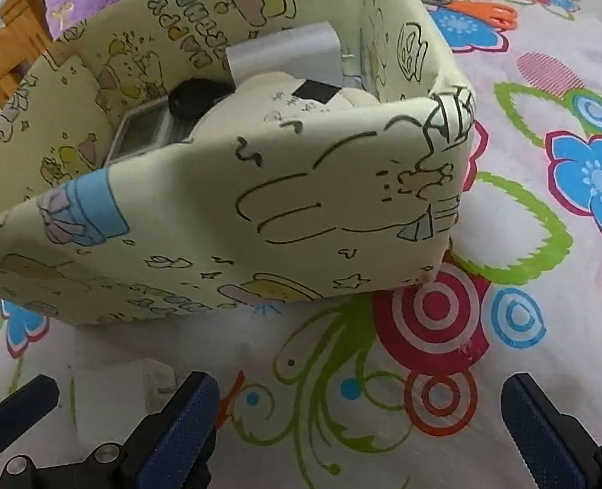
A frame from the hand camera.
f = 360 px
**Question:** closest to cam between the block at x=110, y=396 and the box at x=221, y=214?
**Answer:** the box

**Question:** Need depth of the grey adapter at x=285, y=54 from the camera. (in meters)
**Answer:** approx. 0.162 meters

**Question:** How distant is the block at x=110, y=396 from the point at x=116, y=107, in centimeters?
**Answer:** approx. 18.2 centimeters

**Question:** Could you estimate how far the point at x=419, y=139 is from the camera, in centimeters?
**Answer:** approx. 6.9 centimeters

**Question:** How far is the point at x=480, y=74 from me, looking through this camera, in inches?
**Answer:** approx. 8.0 inches

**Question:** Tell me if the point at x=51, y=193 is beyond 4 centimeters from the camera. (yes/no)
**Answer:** yes

